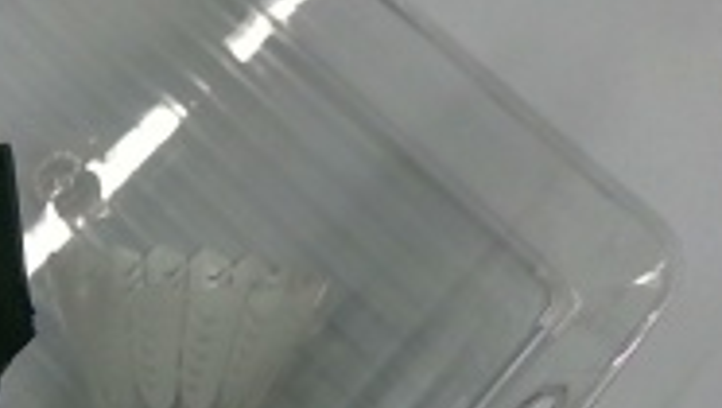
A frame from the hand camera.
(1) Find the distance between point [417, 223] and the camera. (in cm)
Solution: It's 24 centimeters away.
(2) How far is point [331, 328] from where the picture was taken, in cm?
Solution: Somewhere near 23 centimeters.
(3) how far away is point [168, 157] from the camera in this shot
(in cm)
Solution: 24 centimeters or so.
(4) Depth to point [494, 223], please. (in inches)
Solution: 9 inches, roughly.
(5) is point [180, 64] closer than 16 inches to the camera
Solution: yes
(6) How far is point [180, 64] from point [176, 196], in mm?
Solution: Roughly 40 millimeters.
